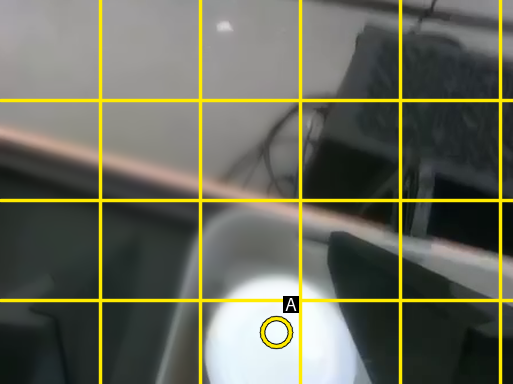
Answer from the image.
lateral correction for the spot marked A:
right
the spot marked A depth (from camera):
12 centimeters
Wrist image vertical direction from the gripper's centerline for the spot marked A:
down
